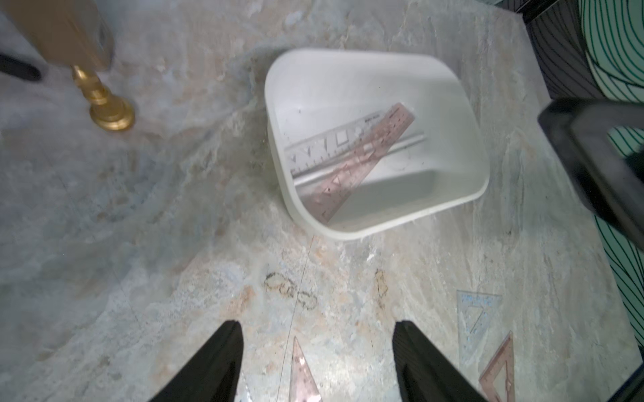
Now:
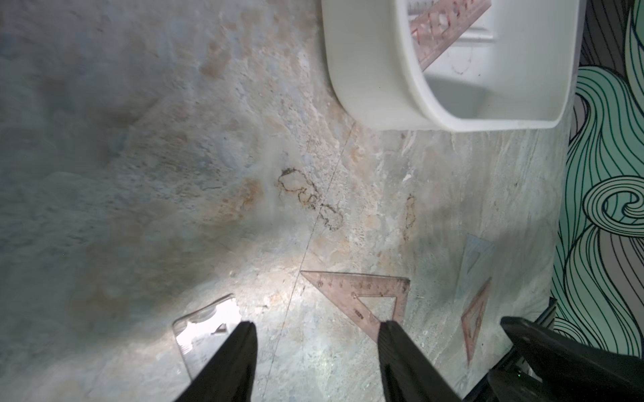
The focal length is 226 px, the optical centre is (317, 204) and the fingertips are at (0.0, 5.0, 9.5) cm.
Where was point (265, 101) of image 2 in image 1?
[252, 238]
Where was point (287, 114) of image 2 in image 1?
[266, 241]
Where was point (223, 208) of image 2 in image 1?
[230, 307]
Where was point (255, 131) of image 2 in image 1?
[247, 256]
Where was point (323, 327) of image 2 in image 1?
[313, 391]
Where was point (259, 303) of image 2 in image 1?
[259, 371]
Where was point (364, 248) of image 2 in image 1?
[341, 320]
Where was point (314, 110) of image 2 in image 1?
[284, 233]
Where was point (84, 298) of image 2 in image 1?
[158, 372]
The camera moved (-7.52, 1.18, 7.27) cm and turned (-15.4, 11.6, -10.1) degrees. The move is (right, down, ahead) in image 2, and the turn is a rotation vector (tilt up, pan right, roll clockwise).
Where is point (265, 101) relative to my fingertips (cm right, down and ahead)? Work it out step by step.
Match in image 1: (252, 238)
Lens distortion: small
With the camera's turn undone = (252, 238) rotated by (15.4, -11.6, 10.1) degrees = (198, 160)
Disparity in x = 198 - 265 = -67 px
Pixels from centre = 198 - 317 = -119 px
Depth = (focal length * move right - pixels from centre * move ahead) / disparity = (226 * (-7.52) - (-119) * 7.27) / (-67) = (-1699.52 - (-865.13)) / (-67) = -834.39 / (-67) = 12.5 cm
Right of the camera: about -2.9 cm
Down from the camera: about -5.4 cm
Offset = (right, down, depth) - fingertips = (-2.9, -5.4, 12.5) - (0.0, 5.0, 9.5) = (-2.9, -10.4, 3.0) cm
Between the fingers? no
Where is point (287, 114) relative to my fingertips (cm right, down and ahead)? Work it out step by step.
Match in image 1: (266, 241)
Lens distortion: small
With the camera's turn undone = (266, 241) rotated by (15.4, -11.6, 10.1) degrees = (214, 166)
Disparity in x = 214 - 287 = -73 px
Pixels from centre = 214 - 317 = -103 px
Depth = (focal length * move right - pixels from centre * move ahead) / disparity = (226 * (-7.52) - (-103) * 7.27) / (-73) = (-1699.52 - (-748.81)) / (-73) = -950.71 / (-73) = 13.0 cm
Right of the camera: about -1.7 cm
Down from the camera: about -4.9 cm
Offset = (right, down, depth) - fingertips = (-1.7, -4.9, 13.0) - (0.0, 5.0, 9.5) = (-1.7, -9.9, 3.5) cm
Between the fingers? no
